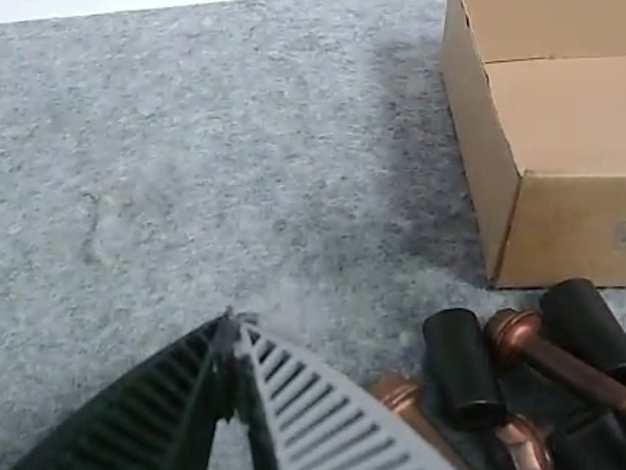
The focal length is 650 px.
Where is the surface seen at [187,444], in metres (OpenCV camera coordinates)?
(-0.019, 0.032, 0.100)

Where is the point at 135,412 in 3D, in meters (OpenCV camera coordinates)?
(-0.028, 0.028, 0.102)

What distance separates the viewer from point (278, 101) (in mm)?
332

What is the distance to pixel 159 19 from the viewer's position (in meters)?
0.405

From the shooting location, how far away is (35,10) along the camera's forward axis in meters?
0.415

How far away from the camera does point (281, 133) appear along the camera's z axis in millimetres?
313

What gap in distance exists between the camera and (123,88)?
35.1 centimetres

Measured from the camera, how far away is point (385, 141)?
30.4 centimetres

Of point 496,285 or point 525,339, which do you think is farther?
point 496,285

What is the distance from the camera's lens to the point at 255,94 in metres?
0.338

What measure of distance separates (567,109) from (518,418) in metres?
0.169

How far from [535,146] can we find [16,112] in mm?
261

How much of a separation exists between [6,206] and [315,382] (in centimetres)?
22.6

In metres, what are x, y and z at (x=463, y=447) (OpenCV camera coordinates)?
(0.044, 0.062, 0.196)

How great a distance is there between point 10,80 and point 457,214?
0.869ft

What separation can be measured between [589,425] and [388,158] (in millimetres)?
147

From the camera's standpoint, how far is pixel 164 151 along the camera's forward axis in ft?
1.011

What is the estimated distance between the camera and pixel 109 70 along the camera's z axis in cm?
36.6

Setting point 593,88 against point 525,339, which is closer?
point 525,339

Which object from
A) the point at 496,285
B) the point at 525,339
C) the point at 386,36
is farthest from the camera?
the point at 386,36

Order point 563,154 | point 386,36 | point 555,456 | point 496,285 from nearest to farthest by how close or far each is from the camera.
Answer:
point 555,456
point 496,285
point 563,154
point 386,36

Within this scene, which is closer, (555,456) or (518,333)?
(555,456)

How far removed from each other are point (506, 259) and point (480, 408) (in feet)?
0.182
